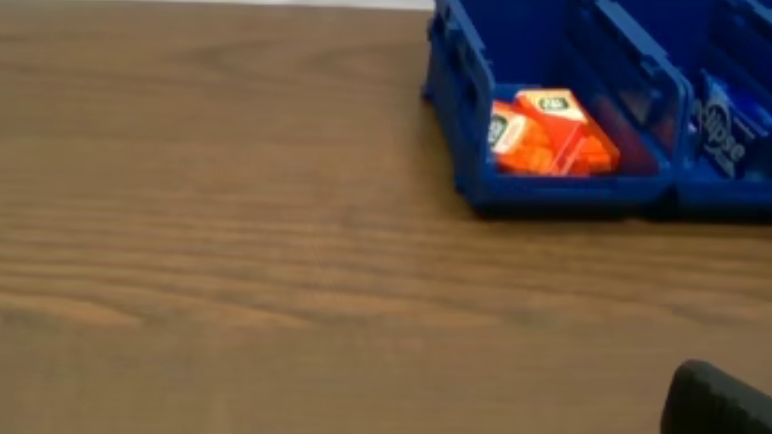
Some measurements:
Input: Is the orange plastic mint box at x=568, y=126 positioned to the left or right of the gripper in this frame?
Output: Relative to my fingers, the orange plastic mint box at x=568, y=126 is on my right.
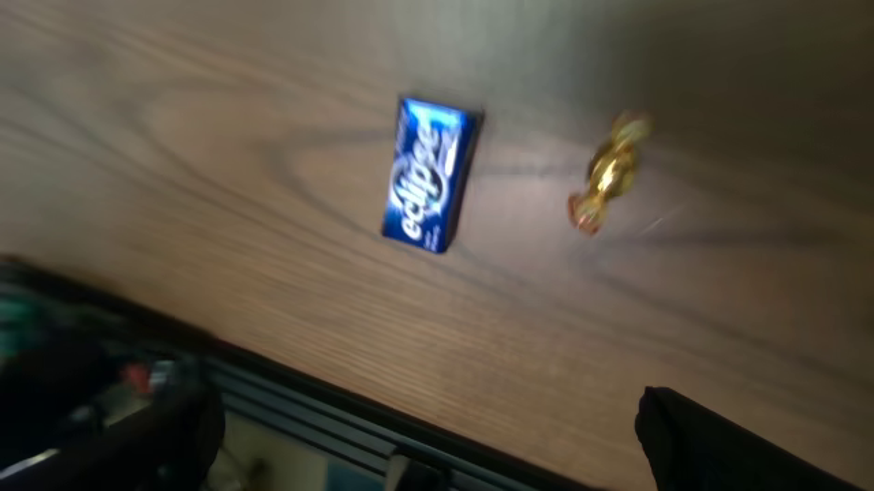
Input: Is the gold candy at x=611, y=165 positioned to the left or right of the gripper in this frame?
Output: Relative to my fingers, the gold candy at x=611, y=165 is on my right.
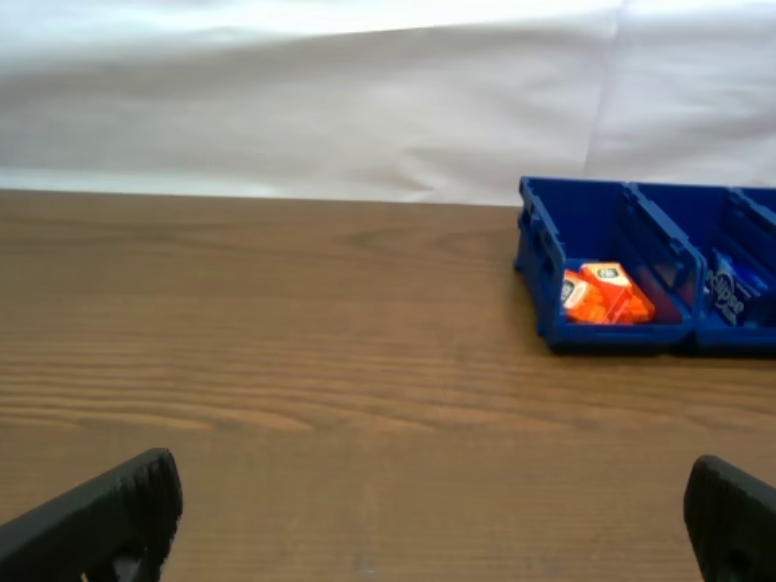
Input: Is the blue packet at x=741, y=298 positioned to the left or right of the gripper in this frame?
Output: Relative to my fingers, the blue packet at x=741, y=298 is on my right.
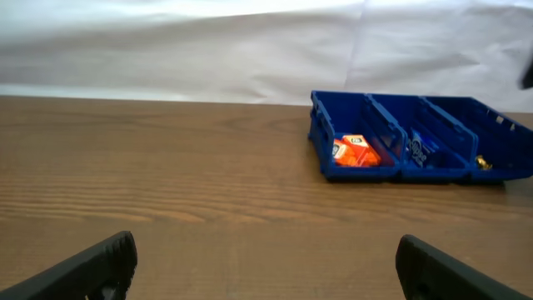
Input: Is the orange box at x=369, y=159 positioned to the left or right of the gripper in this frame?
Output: Relative to my fingers, the orange box at x=369, y=159 is on my right.
